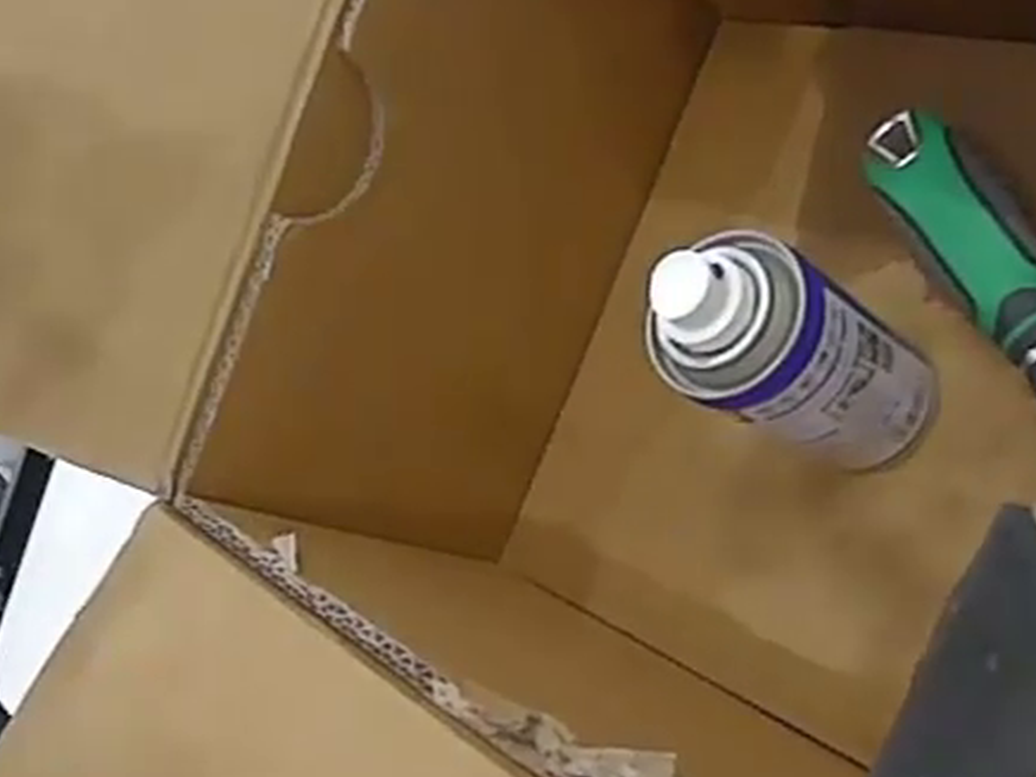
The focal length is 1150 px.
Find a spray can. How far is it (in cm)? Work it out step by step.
Pixel: (759, 333)
Edge pixels: (752, 421), (825, 276)
Span in pixels = sqrt((825 - 752)**2 + (421 - 276)**2) = 162 px
Actual span ~ 4.0 cm
Distance from the camera = focal length * actual span / span in pixels = 1150 * 4.0 / 162 = 28.4 cm
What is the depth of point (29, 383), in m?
0.34
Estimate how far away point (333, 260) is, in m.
0.35
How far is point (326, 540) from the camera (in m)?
0.35
